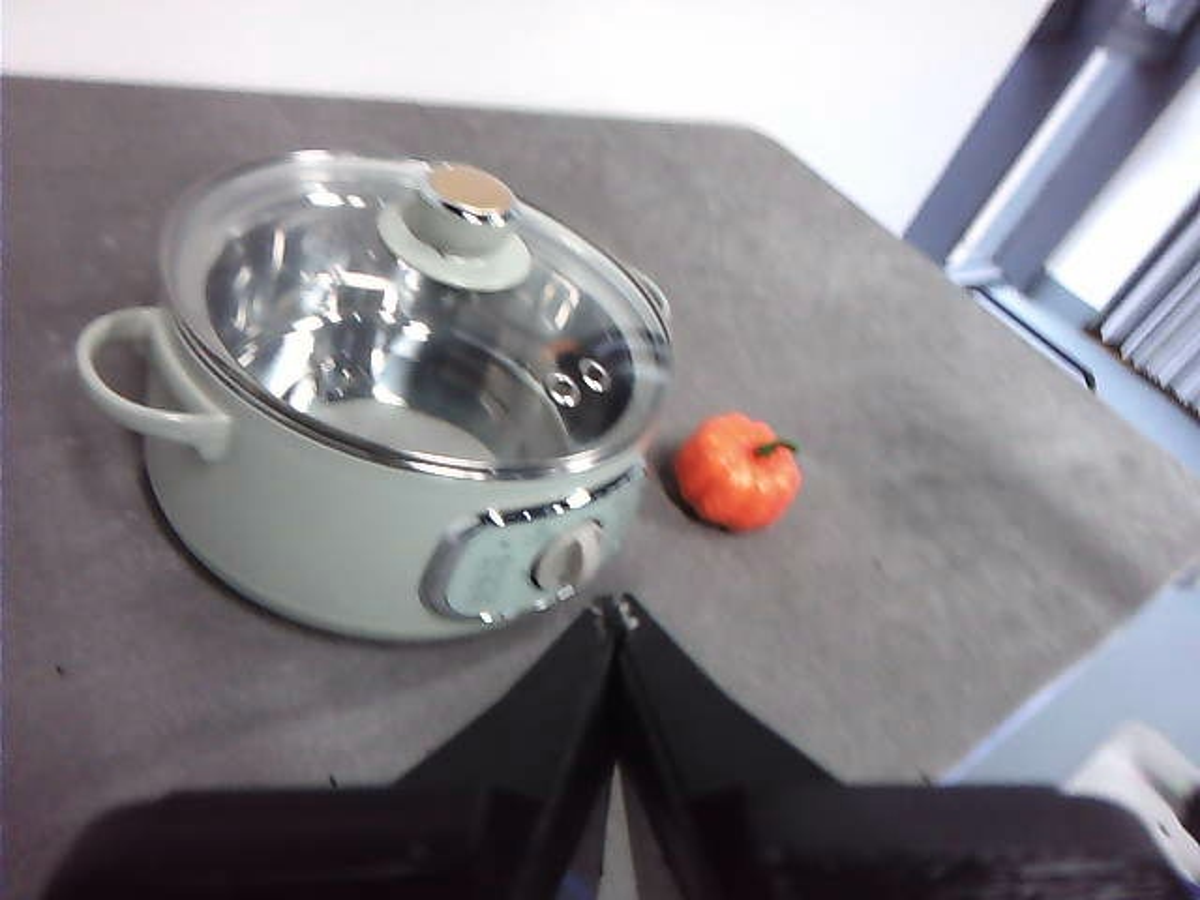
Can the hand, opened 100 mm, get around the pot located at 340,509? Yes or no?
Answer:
no
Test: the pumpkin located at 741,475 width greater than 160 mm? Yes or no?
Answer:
no
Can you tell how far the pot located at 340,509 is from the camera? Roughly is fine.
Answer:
about 337 mm
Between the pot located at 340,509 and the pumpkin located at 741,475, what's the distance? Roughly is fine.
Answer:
about 281 mm
